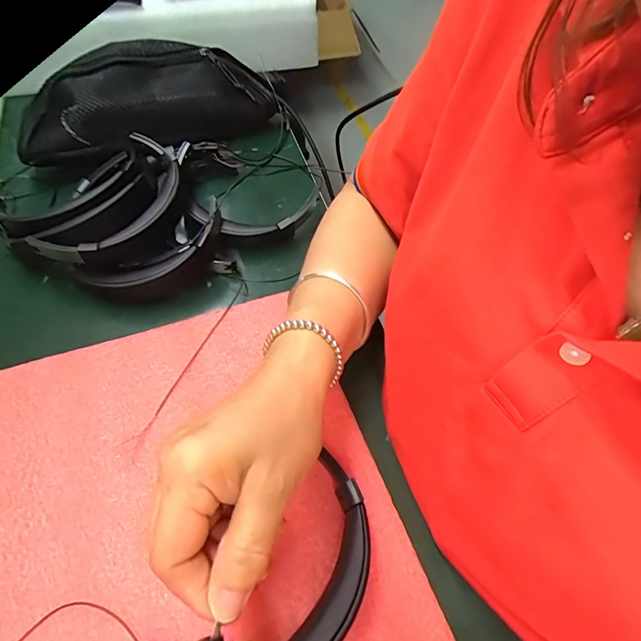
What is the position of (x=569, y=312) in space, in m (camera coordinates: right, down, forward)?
(0.109, -0.004, 0.181)

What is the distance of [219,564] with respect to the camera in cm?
17.1

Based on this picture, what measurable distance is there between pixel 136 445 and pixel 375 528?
17.3 cm

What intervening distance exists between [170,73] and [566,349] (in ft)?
1.46

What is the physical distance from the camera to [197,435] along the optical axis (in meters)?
0.18

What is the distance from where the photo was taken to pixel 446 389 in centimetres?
23.5

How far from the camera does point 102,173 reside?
0.39 metres

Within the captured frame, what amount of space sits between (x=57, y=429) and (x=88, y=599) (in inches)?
4.45

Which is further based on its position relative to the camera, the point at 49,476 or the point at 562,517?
the point at 49,476

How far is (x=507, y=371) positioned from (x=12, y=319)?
373 millimetres

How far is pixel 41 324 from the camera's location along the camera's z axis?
1.137ft

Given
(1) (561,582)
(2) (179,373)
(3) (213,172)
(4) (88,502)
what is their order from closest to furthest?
1. (1) (561,582)
2. (4) (88,502)
3. (2) (179,373)
4. (3) (213,172)

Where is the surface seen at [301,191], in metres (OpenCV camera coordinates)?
(-0.022, -0.148, 0.477)

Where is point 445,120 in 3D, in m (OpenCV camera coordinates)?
(0.068, -0.109, 0.226)

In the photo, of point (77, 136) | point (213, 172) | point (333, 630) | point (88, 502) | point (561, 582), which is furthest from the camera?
point (213, 172)

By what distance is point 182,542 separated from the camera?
166mm

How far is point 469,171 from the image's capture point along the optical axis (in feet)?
0.71

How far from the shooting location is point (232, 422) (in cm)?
18.3

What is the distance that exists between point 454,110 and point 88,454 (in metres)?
0.32

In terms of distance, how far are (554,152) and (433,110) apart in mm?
102

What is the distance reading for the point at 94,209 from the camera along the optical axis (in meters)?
0.34

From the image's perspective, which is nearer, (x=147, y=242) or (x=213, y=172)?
(x=147, y=242)

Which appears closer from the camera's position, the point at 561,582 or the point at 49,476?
the point at 561,582
